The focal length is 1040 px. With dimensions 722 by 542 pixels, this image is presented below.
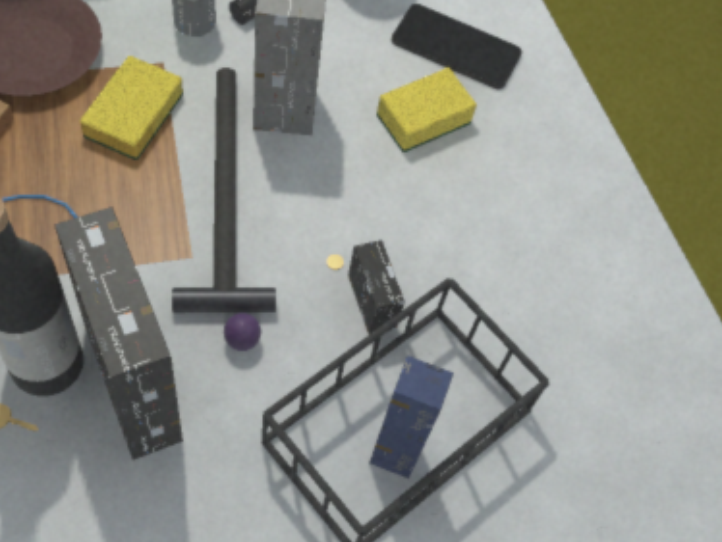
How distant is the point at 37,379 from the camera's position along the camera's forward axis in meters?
1.01

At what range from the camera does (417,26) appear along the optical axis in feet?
4.38

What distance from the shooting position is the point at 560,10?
98.27 inches

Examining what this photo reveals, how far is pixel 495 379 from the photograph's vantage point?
1.11 m

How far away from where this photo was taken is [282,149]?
1.23m

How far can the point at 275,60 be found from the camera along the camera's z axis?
3.699ft

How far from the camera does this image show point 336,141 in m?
1.24

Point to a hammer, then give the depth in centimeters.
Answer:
(224, 222), 114.5 centimeters
